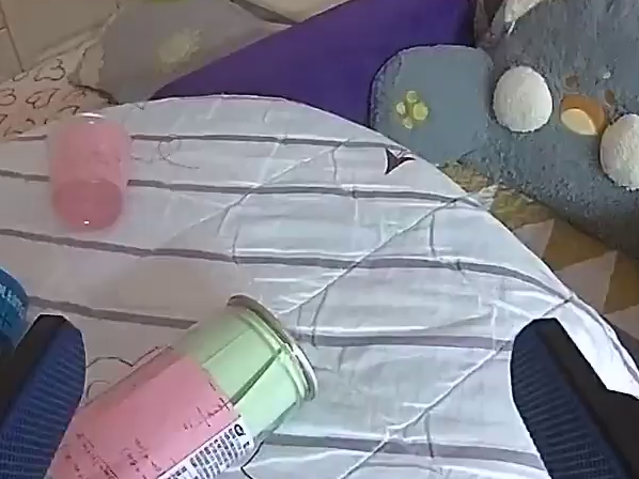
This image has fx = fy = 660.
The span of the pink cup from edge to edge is 58 mm.
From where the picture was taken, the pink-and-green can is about 268 mm away.
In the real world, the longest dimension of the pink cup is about 85 mm.
